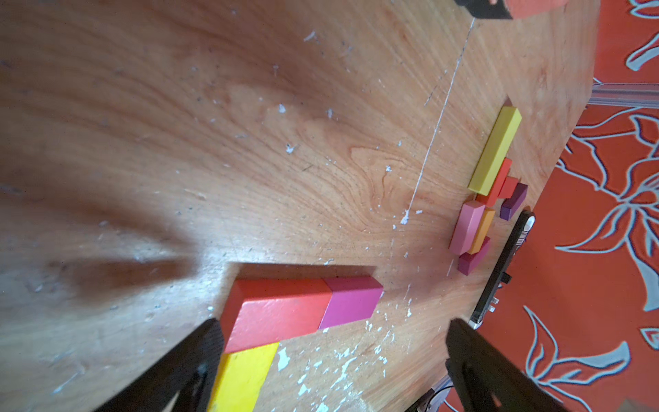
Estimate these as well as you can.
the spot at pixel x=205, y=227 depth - 10.1 cm.
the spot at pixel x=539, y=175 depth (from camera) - 46.5 cm.
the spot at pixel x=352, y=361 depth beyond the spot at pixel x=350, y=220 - 7.5 cm.
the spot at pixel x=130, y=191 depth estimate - 8.1 cm.
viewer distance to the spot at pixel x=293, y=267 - 14.1 cm.
